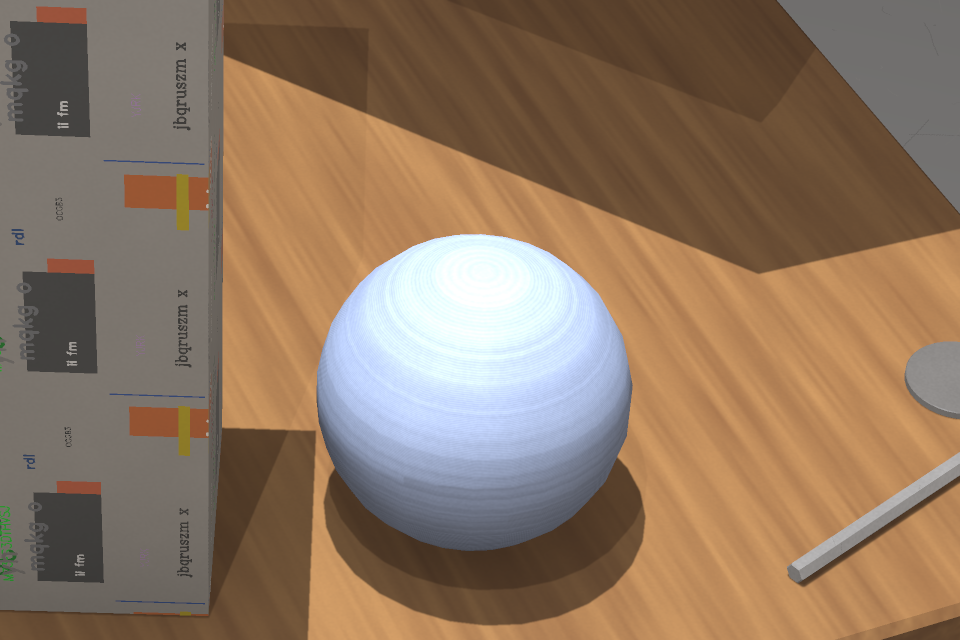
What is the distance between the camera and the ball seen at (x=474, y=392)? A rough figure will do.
639 mm
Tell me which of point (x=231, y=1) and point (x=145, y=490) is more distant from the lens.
Point (x=231, y=1)
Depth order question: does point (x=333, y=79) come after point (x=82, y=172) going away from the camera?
Yes
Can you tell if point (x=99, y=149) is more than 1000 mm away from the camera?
No
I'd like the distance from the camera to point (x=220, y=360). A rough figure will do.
682 mm
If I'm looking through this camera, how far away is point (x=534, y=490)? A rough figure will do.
648 mm
